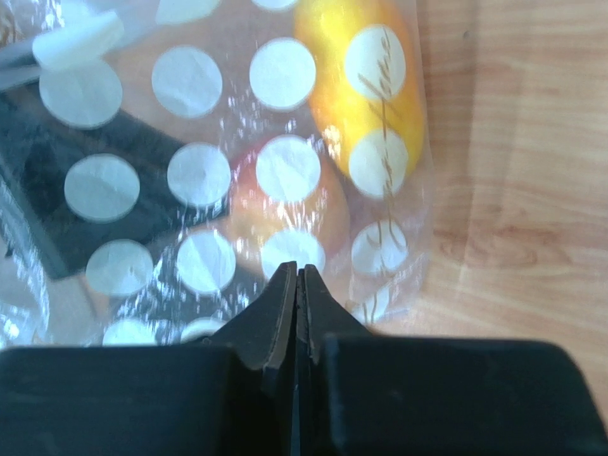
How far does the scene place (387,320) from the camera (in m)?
0.25

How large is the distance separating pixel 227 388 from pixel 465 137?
0.21 metres

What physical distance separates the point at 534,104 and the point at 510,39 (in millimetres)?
34

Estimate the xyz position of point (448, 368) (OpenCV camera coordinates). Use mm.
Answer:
(12, 11, 33)

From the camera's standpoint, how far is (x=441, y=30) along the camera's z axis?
216mm

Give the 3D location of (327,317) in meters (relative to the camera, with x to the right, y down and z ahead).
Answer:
(0.005, 0.021, 0.094)

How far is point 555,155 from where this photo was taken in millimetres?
194

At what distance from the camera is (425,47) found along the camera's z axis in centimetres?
22.1

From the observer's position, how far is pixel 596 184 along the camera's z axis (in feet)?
0.61

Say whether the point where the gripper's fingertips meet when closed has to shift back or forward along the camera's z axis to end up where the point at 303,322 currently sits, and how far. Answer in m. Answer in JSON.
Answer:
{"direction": "back", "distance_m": 0.055}

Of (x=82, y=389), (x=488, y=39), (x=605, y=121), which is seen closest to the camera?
(x=82, y=389)

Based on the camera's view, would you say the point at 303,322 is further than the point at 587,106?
No

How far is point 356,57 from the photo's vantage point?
0.546 ft

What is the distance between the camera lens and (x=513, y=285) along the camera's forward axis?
0.688ft

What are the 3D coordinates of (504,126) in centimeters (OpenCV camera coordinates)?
(10.0, -5.1, 20.5)

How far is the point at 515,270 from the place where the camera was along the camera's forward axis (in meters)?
0.21

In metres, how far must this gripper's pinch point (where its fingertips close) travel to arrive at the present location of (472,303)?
0.12

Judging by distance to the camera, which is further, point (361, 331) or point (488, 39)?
point (488, 39)

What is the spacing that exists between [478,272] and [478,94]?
0.09 meters

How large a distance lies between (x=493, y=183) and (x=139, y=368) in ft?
0.69

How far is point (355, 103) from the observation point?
17.0cm

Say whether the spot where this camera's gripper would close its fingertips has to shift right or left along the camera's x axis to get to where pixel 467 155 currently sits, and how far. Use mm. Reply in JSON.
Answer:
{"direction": "right", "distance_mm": 90}

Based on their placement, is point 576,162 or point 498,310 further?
point 498,310

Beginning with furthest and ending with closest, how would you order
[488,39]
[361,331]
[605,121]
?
[488,39] → [605,121] → [361,331]

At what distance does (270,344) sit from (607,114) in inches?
7.47

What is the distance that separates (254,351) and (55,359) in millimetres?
44

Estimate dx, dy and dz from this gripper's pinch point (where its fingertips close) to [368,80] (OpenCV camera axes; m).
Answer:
(0.030, -0.077, 0.018)
